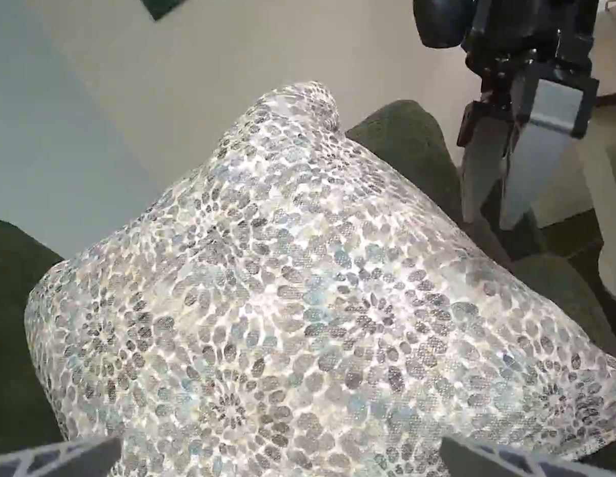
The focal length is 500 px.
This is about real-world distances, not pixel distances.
Q1. What's the distance between the spot at column 75, row 178 and the spot at column 393, row 283?
A1. Best guess: 1307 millimetres.

Q2. Find the pillow and give the pixel.
A2. column 261, row 367

Q3. Is the spot at column 201, row 2 more in the foreground than the spot at column 581, row 381? Return a boolean.
A3. false

